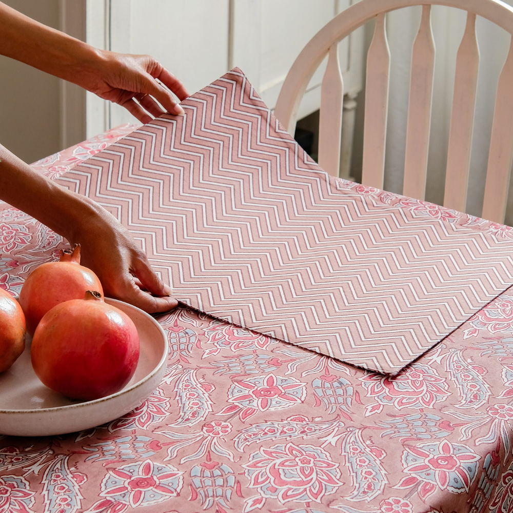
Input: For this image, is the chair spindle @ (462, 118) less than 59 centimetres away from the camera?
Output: no
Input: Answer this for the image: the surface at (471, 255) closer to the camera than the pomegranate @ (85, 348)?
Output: no
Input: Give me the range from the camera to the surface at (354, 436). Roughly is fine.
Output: around 84 centimetres
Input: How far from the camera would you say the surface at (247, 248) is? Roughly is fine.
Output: around 114 centimetres
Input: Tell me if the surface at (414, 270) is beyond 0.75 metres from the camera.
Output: yes
